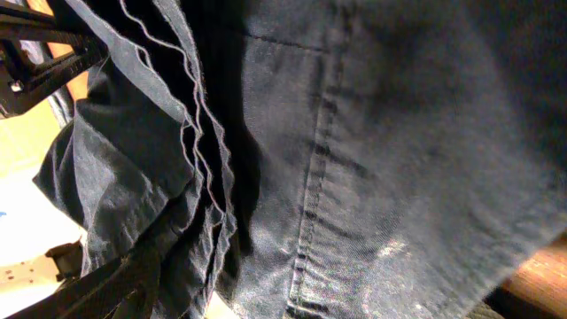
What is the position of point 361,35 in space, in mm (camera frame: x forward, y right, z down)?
(74, 21, -32)

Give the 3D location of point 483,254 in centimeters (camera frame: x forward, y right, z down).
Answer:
(7.6, 5.4, 2.6)

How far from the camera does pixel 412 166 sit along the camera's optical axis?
0.261 ft

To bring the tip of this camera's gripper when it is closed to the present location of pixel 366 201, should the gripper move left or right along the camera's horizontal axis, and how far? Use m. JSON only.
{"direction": "right", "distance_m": 0.028}

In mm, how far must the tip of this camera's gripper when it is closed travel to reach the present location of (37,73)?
226

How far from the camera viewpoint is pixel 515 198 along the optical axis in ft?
0.22

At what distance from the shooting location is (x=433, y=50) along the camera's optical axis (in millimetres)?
67

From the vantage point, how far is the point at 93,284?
0.07 m

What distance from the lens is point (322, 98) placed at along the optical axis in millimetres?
87

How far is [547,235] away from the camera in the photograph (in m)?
0.06

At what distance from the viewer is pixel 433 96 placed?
0.07m

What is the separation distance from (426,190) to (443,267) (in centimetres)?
2.5

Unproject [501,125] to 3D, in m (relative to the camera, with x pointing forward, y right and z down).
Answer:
(0.064, 0.049, -0.007)

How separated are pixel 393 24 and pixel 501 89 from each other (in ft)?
0.09

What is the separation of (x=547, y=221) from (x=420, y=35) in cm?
5.1

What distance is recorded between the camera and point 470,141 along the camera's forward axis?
0.07 m

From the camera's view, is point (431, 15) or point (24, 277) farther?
point (24, 277)

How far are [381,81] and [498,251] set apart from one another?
5.3 centimetres

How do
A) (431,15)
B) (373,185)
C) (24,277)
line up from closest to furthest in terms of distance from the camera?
(431,15), (373,185), (24,277)

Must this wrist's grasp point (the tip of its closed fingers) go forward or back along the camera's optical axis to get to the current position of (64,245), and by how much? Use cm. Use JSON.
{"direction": "forward", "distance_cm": 46.0}

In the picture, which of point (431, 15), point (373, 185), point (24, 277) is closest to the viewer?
point (431, 15)

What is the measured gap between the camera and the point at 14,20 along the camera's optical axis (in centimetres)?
18.2

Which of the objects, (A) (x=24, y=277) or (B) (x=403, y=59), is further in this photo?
(A) (x=24, y=277)

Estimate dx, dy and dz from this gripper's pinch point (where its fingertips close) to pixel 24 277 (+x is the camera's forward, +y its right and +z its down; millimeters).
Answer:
(374, -421, 162)

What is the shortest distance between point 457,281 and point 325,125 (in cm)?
5.4

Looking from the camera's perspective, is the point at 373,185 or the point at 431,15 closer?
the point at 431,15

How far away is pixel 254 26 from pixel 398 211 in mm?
75
